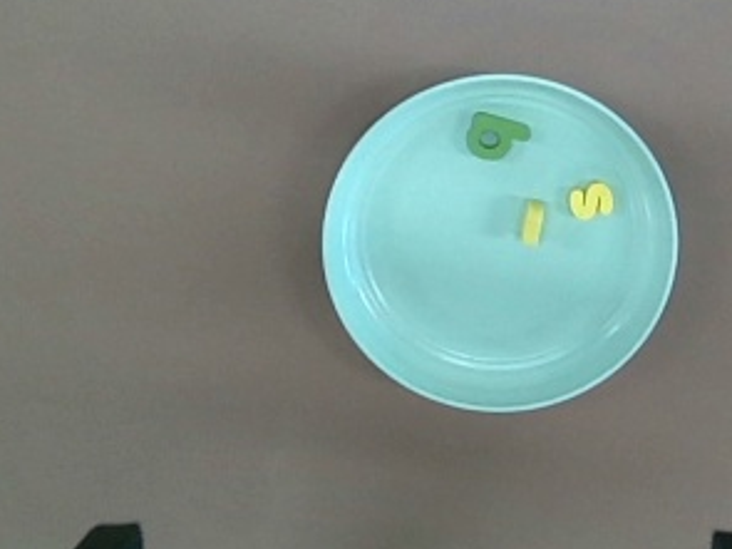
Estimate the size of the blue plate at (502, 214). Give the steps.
Physical size ≈ 19.8 cm
Opposite edges: (323, 243), (676, 243)
Size in pixels = 676 - 323 = 353 px
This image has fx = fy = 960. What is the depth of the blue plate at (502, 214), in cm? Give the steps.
Distance from the camera = focal length × physical size / size in pixels = 960 × 19.8 / 353 = 53.8 cm
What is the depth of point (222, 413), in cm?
58.9
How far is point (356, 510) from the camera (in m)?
0.610
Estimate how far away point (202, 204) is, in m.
0.552
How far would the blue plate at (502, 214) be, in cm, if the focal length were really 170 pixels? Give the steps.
Distance from the camera = focal length × physical size / size in pixels = 170 × 19.8 / 353 = 9.5 cm
